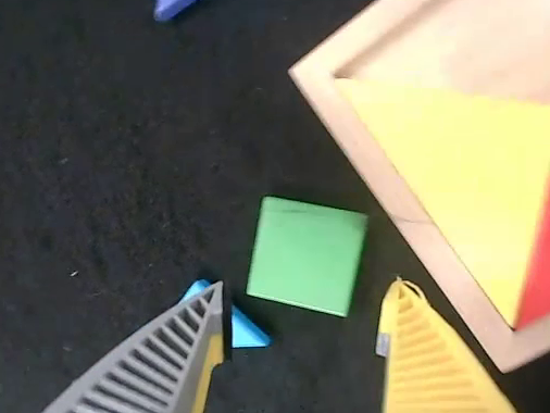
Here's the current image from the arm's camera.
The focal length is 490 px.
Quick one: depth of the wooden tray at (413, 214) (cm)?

16.2

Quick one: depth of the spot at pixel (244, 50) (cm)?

17.6

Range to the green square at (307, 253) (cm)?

16.6

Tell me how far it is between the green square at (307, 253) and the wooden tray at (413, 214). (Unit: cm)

3.7

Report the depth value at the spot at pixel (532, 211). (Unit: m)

0.156

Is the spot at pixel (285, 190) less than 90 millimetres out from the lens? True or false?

False.

